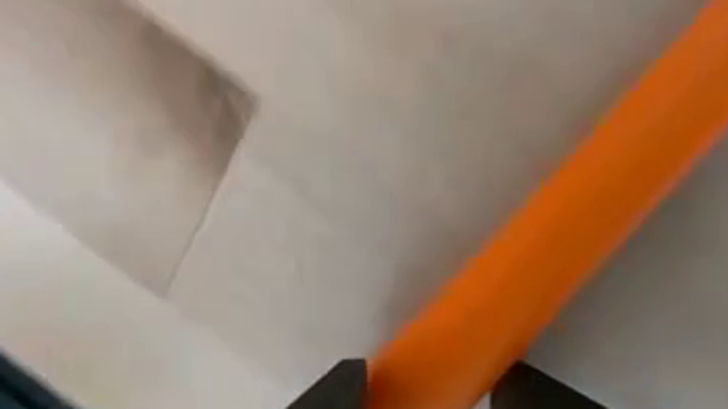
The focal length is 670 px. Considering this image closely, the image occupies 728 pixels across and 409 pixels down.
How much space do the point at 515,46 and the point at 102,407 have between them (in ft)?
0.276

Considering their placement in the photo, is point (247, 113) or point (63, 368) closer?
point (247, 113)

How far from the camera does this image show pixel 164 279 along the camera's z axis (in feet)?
0.313

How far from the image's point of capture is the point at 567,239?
3.22 inches

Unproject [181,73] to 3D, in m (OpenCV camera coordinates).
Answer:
(-0.023, -0.016, 0.085)

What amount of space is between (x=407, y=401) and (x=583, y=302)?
28mm

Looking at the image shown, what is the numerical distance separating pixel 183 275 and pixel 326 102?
3.3cm

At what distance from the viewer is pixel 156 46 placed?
8.5 cm

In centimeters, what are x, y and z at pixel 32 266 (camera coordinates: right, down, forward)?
(-5.0, 1.0, 10.0)

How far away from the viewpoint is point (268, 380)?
9.7 centimetres

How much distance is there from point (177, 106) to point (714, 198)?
0.214ft

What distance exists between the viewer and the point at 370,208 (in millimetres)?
84

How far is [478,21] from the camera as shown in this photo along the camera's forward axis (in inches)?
2.96

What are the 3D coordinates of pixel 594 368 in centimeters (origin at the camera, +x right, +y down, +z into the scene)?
(3.0, 2.2, 8.6)

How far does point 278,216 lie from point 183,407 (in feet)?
0.124

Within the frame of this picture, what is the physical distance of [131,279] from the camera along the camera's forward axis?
0.317ft

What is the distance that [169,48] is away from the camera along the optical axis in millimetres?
85

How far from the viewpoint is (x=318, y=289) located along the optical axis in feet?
0.296

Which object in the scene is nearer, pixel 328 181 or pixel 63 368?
pixel 328 181

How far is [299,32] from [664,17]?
4.0cm

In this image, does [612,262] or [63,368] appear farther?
[63,368]
